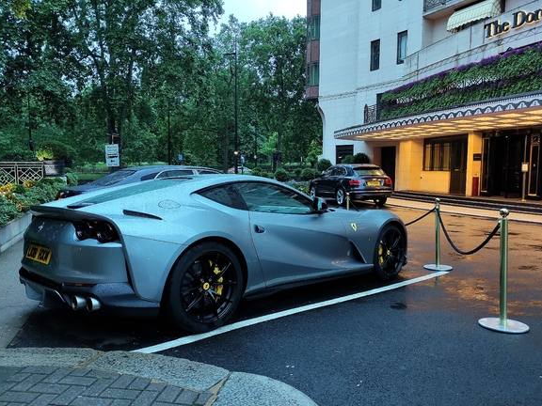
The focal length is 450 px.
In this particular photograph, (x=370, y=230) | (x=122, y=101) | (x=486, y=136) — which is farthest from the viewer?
(x=122, y=101)

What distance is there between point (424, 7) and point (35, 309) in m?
28.3

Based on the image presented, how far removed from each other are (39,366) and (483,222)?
12.7 metres

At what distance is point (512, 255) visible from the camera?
8.07 metres

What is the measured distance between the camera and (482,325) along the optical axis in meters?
4.28

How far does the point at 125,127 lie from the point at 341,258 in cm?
4712

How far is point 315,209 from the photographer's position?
516 centimetres

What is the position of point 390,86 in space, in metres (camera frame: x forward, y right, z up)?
(29.30, 7.79, 7.56)

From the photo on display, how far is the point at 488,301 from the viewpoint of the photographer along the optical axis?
5.15 meters

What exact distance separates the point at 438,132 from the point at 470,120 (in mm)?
4832

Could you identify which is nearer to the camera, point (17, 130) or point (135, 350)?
point (135, 350)

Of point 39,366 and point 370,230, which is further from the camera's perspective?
point 370,230

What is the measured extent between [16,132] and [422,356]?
58979 millimetres

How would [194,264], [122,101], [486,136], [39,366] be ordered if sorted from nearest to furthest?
[39,366]
[194,264]
[486,136]
[122,101]

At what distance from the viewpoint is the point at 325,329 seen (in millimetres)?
4149

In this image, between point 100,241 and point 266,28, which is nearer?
point 100,241

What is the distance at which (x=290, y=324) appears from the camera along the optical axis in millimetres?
4267

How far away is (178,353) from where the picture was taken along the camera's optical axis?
3.54 metres

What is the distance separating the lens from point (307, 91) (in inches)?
1499

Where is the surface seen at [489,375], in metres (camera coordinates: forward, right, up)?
(3.24, 1.57, -1.24)

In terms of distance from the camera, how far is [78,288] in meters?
3.58

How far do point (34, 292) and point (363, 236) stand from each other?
3674 mm

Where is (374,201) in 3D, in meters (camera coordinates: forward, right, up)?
(20.33, 4.65, 0.06)
